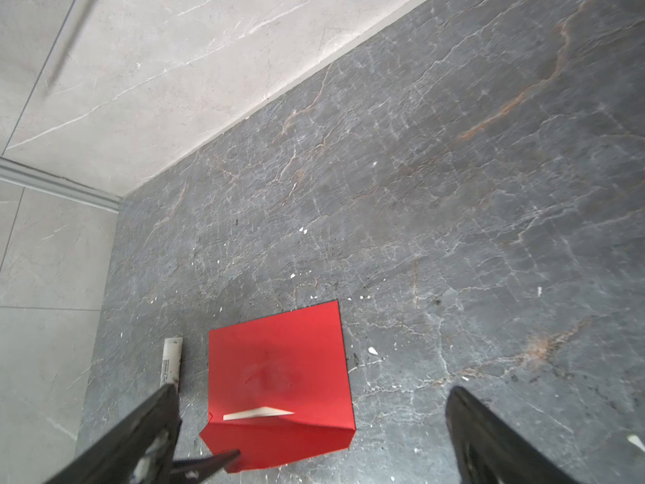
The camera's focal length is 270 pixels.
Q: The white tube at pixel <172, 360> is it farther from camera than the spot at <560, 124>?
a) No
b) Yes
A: b
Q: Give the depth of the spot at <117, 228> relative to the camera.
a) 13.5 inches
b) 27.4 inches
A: b
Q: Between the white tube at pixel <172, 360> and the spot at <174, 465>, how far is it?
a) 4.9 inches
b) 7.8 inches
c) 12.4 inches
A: b
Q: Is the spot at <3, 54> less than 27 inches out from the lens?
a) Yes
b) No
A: a
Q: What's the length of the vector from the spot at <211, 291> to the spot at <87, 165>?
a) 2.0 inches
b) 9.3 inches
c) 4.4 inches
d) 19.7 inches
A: d
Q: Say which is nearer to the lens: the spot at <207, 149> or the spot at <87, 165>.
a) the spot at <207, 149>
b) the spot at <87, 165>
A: a
